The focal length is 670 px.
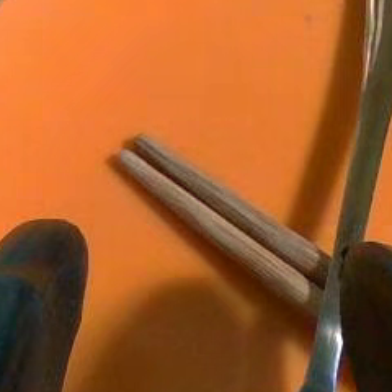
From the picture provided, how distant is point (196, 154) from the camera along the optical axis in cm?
14.1

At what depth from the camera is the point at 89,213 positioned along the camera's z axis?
13.6 centimetres

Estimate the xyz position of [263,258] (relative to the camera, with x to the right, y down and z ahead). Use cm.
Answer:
(1.3, 1.2, 12.6)

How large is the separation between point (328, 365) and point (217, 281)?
0.03 metres

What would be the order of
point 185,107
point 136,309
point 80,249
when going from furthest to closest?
point 185,107 > point 136,309 > point 80,249

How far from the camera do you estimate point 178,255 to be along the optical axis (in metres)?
0.13

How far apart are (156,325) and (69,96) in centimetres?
5.7

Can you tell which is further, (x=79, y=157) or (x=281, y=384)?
(x=79, y=157)

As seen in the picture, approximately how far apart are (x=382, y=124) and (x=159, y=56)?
2.04 inches

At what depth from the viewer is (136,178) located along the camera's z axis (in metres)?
0.14

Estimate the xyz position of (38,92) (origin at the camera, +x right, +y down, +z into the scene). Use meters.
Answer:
(-0.036, -0.024, 0.150)

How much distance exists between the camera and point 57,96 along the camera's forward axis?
0.490 feet

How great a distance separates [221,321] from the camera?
124 mm

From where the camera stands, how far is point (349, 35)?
0.496 ft

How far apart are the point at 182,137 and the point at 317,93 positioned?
0.03 m

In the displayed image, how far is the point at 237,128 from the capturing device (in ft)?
0.47

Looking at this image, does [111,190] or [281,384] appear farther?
[111,190]

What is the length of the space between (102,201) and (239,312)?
0.04m

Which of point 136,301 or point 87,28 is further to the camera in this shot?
point 87,28

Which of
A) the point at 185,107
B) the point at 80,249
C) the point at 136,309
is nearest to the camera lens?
the point at 80,249

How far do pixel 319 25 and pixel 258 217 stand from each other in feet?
0.17

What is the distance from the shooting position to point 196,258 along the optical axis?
130 mm

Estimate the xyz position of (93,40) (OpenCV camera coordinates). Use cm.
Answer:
(-2.4, -3.7, 15.5)
